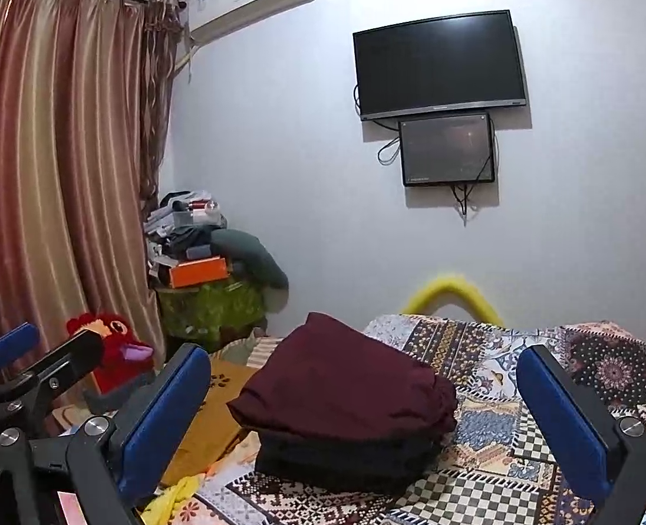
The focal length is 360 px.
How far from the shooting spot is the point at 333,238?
181.6 centimetres

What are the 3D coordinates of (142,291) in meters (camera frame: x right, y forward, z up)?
(-0.970, 1.781, -0.159)

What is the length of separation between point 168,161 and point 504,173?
202.6 centimetres

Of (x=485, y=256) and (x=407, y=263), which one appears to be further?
(x=407, y=263)

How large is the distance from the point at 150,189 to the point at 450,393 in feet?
7.02

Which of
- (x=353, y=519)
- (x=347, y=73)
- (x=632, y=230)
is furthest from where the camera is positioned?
(x=347, y=73)

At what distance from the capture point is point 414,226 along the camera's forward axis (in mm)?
1615

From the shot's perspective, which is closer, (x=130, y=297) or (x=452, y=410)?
(x=452, y=410)

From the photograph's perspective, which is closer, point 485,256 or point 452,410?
point 452,410

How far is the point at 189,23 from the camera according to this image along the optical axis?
1793 millimetres

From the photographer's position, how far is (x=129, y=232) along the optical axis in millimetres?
1764

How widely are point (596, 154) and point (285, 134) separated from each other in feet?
4.95

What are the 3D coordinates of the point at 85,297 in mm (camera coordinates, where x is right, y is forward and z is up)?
(-1221, 1572, -186)

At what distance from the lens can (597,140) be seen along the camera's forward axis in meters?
1.14

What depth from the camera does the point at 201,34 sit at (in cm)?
184.6

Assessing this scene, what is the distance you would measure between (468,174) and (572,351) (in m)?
0.90

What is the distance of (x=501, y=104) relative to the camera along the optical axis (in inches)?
49.35

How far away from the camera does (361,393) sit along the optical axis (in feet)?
1.50

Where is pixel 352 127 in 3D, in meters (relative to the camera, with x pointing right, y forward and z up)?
(0.131, 1.639, 0.638)

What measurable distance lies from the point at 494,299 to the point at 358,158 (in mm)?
916

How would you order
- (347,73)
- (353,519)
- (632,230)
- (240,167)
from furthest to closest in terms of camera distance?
1. (240,167)
2. (347,73)
3. (632,230)
4. (353,519)

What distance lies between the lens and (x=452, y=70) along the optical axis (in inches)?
51.59

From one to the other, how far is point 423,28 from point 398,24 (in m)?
0.12
